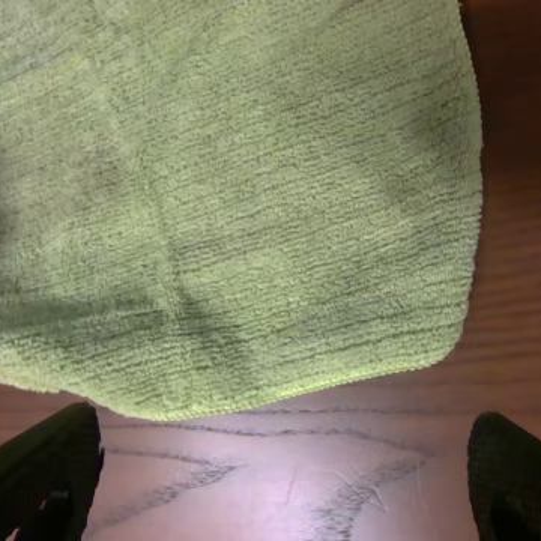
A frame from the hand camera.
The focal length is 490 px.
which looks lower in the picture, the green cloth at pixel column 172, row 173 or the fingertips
the fingertips
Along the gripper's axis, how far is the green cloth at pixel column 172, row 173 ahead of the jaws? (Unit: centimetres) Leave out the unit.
14.4
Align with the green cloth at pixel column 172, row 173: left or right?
left
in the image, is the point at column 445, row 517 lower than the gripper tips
yes
